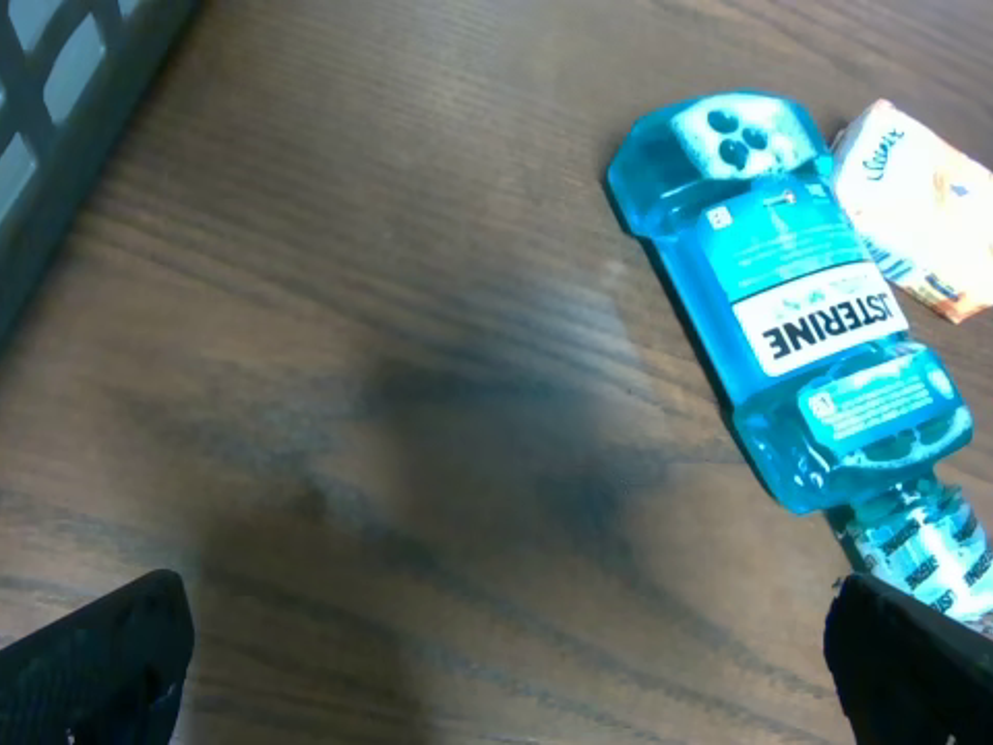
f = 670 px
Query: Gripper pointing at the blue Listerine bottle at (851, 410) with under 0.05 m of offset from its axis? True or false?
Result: false
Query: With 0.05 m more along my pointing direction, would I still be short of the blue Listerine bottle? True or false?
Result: true
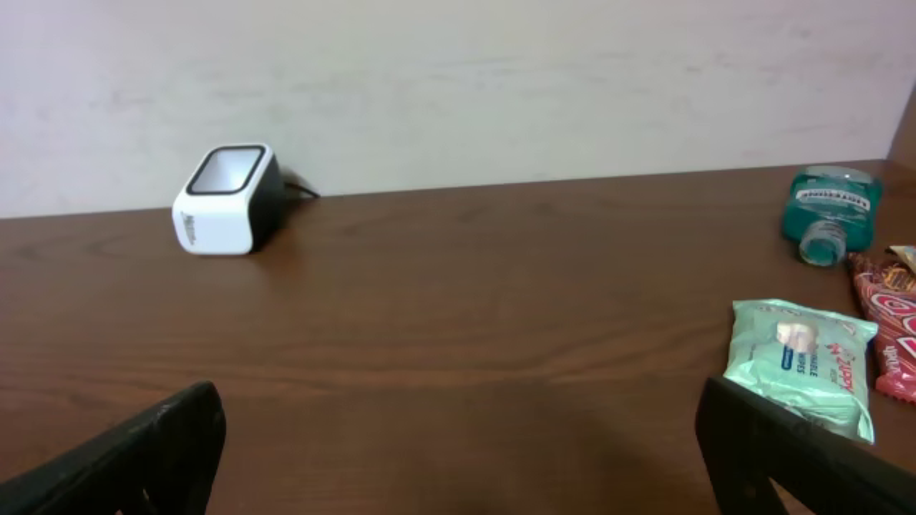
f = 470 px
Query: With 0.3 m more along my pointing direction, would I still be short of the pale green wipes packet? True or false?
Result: false
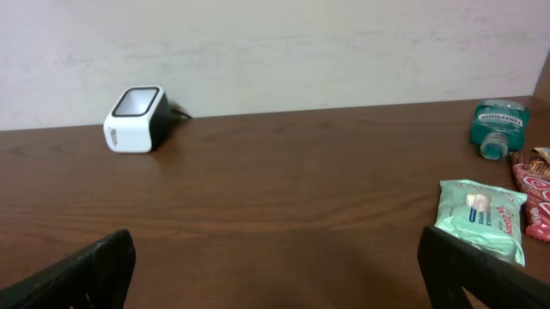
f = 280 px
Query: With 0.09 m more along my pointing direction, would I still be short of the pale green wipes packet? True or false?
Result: true
